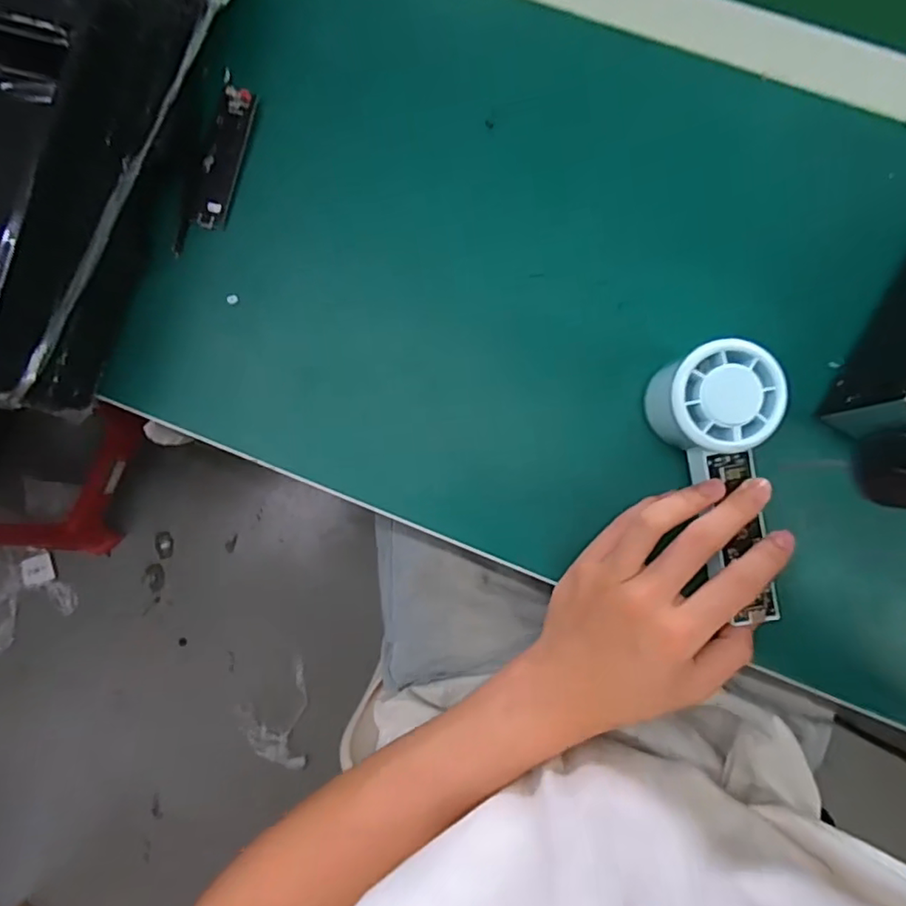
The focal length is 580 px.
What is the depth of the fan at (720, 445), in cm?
32.3
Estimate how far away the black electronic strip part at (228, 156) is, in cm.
38.1
